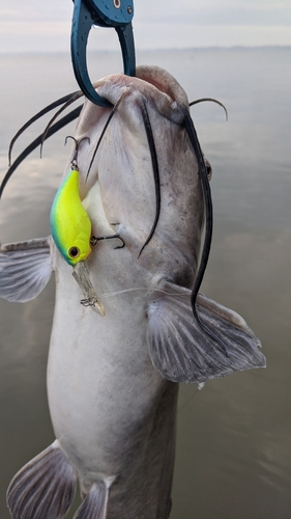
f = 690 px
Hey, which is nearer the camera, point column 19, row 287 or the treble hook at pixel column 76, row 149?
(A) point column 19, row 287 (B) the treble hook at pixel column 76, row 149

(B)

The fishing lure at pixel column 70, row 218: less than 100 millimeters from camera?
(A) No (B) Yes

(A)

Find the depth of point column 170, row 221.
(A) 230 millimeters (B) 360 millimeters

(B)

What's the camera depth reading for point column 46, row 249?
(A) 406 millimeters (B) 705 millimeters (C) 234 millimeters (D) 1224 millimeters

(A)

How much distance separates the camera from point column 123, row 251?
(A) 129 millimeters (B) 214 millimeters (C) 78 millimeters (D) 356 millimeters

(D)

